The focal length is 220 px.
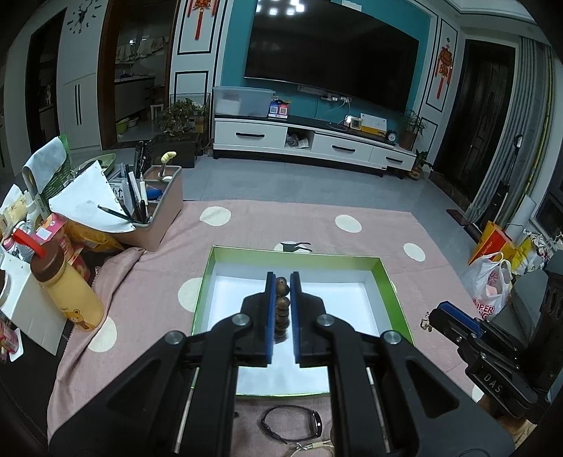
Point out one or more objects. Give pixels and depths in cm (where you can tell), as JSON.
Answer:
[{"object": "teal wall", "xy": [424, 35]}, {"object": "white cabinet", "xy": [309, 141], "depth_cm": 179.7}, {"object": "pink dotted cloth", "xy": [151, 281], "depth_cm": 30.9}, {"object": "green-walled box", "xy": [391, 293], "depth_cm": 28.7}, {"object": "dark television", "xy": [330, 67], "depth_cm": 155.2}]

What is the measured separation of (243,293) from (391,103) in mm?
2304

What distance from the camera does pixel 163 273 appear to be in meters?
0.329

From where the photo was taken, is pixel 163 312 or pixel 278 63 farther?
pixel 278 63

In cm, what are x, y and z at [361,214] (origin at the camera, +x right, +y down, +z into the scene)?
(22.3, -2.3, 57.3)

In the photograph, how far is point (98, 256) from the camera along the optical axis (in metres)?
0.311

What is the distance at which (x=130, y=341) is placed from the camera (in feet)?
0.714

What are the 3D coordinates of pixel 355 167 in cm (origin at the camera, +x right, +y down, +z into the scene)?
(72.6, -54.2, 198.9)

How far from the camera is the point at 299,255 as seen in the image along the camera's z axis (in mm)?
320

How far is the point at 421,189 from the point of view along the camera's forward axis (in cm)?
206.9

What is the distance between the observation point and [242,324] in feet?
0.232

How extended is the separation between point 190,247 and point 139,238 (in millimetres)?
101

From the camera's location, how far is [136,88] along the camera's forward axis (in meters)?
2.178

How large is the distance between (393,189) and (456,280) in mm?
1676

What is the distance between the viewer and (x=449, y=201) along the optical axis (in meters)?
2.006

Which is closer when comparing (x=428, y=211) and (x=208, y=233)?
(x=208, y=233)

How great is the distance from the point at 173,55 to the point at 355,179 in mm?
2047

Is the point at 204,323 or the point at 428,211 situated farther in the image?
the point at 428,211
